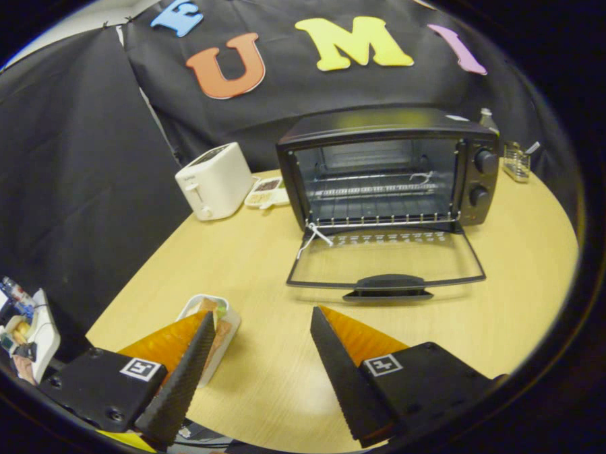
The distance from the camera to the small packet @ (x=266, y=192) is 592mm.
The small packet @ (x=266, y=192) lies at a distance from the point at (x=204, y=145) of about 421mm.
Of the two, the point at (x=105, y=346) and the white pop-up toaster @ (x=216, y=180), the one nearest the camera is the point at (x=105, y=346).
The distance separating the white pop-up toaster @ (x=216, y=180) and the point at (x=96, y=277) is roughly 624mm.
Of the point at (x=285, y=355) and the point at (x=396, y=129), the shallower in depth is the point at (x=285, y=355).
The direct distance between the point at (x=396, y=129) and the point at (x=150, y=173) works out to 845mm.
From the point at (x=285, y=355) to the point at (x=105, y=346) it is 343mm.
